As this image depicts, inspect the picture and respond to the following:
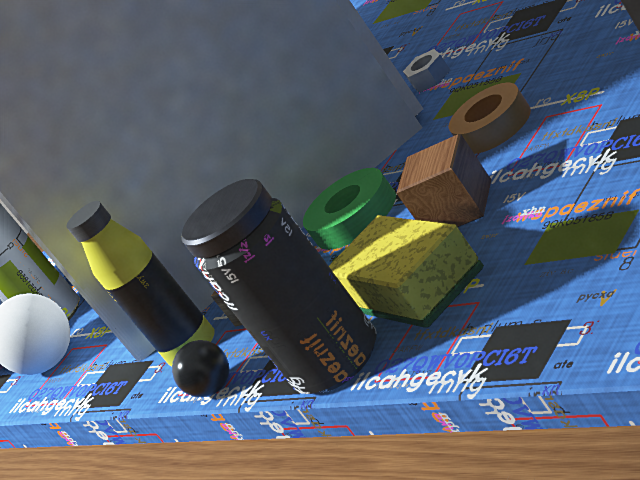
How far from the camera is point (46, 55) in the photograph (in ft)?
3.732

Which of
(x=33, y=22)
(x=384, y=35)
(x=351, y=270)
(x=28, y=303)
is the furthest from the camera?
(x=384, y=35)

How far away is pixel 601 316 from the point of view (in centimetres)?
90.3

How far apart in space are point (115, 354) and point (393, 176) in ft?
0.862

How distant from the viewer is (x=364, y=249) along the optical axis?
1.056m

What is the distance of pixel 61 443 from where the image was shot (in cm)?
124.9

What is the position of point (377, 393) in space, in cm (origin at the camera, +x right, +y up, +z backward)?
(3.6, -9.5, -98.0)

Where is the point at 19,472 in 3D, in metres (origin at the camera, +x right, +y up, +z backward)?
(-0.521, -0.403, -2.747)

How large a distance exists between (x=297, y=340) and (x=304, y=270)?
45 mm

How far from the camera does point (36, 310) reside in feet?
4.199

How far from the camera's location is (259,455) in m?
2.317

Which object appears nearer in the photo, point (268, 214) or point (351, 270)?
point (268, 214)

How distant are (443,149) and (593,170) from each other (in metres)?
0.108

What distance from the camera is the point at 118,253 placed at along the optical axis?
44.56 inches

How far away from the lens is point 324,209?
3.913ft

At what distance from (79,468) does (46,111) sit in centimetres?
156.4

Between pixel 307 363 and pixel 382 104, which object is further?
pixel 382 104

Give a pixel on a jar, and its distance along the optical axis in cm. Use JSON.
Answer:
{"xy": [279, 287], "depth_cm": 97.4}
